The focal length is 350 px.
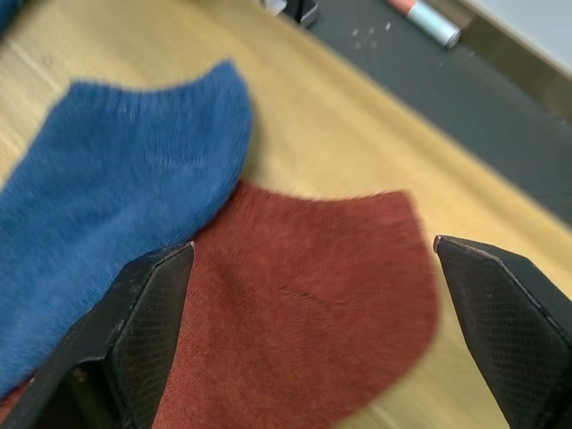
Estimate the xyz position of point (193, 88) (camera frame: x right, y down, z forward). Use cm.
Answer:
(-4.6, -6.2, 17.3)

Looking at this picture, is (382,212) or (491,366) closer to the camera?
(491,366)

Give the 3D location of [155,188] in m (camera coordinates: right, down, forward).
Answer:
(-0.058, -0.011, 0.156)

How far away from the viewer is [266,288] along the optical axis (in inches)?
5.53

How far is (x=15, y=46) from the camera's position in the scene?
0.198 metres

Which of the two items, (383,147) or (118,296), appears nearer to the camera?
(118,296)

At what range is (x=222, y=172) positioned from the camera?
0.160 m

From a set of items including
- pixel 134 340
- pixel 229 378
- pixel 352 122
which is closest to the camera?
pixel 134 340

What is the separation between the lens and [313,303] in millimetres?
139

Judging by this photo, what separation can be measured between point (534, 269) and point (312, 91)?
0.473 ft

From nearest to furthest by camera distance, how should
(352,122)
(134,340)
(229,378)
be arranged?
1. (134,340)
2. (229,378)
3. (352,122)

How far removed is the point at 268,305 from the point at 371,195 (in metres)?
0.069

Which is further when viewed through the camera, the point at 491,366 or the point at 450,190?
the point at 450,190

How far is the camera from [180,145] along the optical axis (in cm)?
16.5

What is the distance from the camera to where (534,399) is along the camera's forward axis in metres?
0.063

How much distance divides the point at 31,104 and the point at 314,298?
0.179 metres

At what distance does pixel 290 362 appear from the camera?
131 mm

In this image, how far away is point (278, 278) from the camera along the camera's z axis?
5.60 inches

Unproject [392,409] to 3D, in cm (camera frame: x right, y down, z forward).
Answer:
(4.1, 7.5, 13.2)

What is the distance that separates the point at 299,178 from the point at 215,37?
102 millimetres

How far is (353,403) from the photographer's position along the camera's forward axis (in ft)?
0.428

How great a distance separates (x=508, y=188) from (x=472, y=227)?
0.029m

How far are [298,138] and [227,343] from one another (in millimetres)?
101
